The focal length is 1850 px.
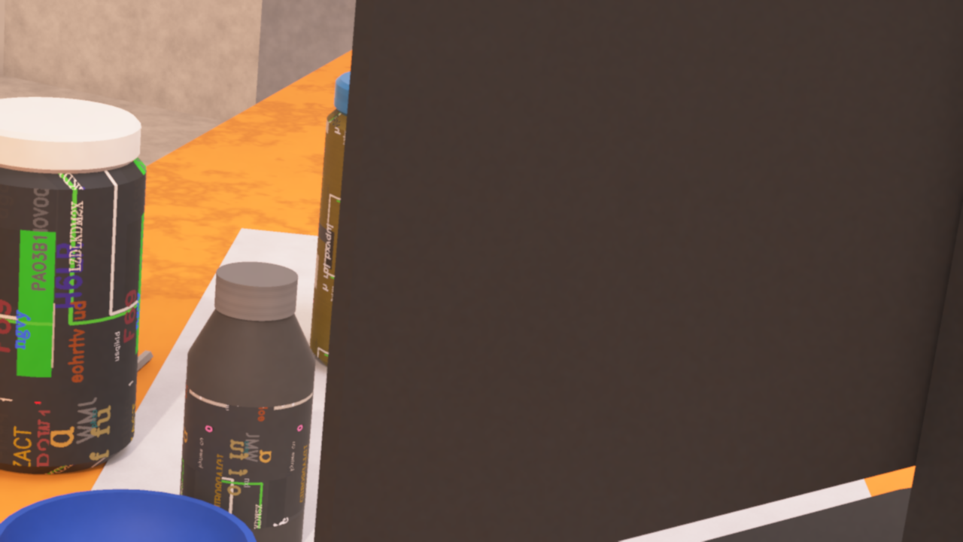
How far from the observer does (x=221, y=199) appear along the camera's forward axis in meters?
1.166

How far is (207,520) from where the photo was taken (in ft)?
2.194

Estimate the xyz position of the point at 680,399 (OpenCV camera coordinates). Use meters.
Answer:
(0.060, 0.039, 0.559)

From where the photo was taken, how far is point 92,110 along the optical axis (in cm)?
75.0

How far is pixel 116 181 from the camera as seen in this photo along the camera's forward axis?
721mm

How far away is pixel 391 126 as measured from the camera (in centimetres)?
46.3

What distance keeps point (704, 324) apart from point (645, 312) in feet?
0.085

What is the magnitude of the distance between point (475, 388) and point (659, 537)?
262mm

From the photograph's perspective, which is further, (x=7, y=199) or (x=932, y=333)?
(x=7, y=199)

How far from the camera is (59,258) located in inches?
28.14

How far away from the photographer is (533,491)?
20.95 inches

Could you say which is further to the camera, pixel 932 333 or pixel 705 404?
pixel 932 333

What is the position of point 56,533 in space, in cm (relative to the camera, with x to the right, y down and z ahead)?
(-15.2, 9.4, 66.1)

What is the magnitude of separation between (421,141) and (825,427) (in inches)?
8.08

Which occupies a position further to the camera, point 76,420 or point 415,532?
point 76,420

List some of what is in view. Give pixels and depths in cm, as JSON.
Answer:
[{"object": "bottle", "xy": [250, 403], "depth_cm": 66.8}]

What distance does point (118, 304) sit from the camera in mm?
738

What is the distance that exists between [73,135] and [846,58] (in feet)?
1.000
